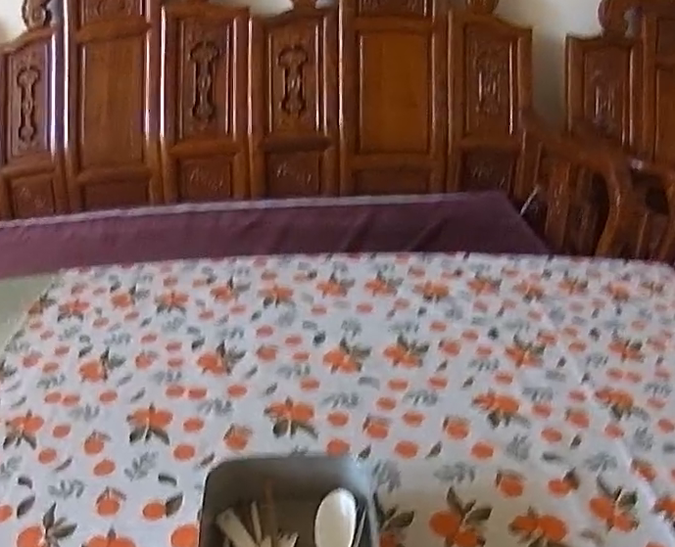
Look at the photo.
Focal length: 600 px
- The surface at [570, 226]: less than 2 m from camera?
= Yes.
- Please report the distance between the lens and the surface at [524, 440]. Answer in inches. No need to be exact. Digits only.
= 21
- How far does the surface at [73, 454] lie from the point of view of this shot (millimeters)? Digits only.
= 512
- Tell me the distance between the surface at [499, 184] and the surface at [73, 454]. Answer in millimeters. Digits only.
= 1268
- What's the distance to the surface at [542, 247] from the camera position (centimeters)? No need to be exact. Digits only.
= 122
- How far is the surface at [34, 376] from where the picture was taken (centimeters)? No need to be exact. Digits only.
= 63
